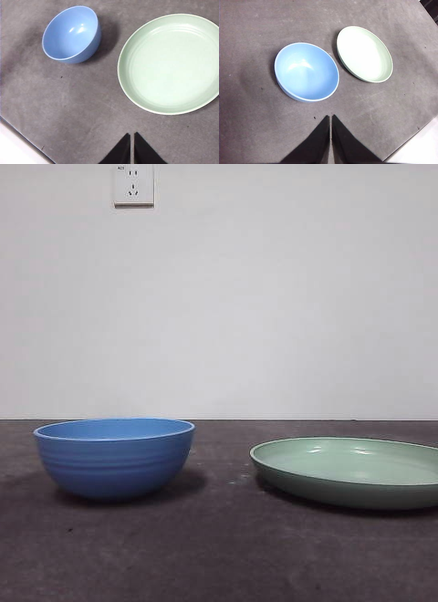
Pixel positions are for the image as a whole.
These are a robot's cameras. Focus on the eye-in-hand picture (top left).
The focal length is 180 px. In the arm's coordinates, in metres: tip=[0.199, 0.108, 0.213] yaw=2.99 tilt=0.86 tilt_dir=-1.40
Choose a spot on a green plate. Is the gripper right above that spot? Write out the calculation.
Green plate: at (175, 63)
Going straight down, the gripper lands at: (172, 162)
Offset right in the picture ≈ 0.024 m
Offset up in the picture ≈ 0.173 m
Picture right, in the arm's axes = (cos(yaw), sin(yaw)) = (cos(2.99), sin(2.99)) = (-0.989, 0.151)
Picture up, in the arm's axes = (-sin(yaw), cos(yaw)) = (-0.151, -0.989)
Move = offset right × picture right + offset up × picture up = 0.024 × (-0.989, 0.151) + 0.173 × (-0.151, -0.989) = (-0.050, -0.167) m
Goal = tip + move = (0.199, 0.108) + (-0.050, -0.167) = (0.149, -0.059) m
Distance to move = √((-0.050)² + (-0.167)²) = 0.174 m
Lined up (within 0.02 m)? 0.174 ≥ 0.02, so no
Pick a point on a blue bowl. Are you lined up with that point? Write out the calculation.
Blue bowl: at (71, 34)
Going straight down, the gripper lands at: (172, 162)
Offset right in the picture ≈ -0.206 m
Offset up in the picture ≈ 0.288 m
Picture right, in the arm's axes = (cos(yaw), sin(yaw)) = (cos(2.99), sin(2.99)) = (-0.989, 0.151)
Picture up, in the arm's axes = (-sin(yaw), cos(yaw)) = (-0.151, -0.989)
Move = offset right × picture right + offset up × picture up = -0.206 × (-0.989, 0.151) + 0.288 × (-0.151, -0.989) = (0.160, -0.316) m
Goal = tip + move = (0.199, 0.108) + (0.160, -0.316) = (0.359, -0.208) m
Distance to move = √(0.160² + (-0.316)²) = 0.354 m
Lined up (within 0.02 m)? 0.354 ≥ 0.02, so no
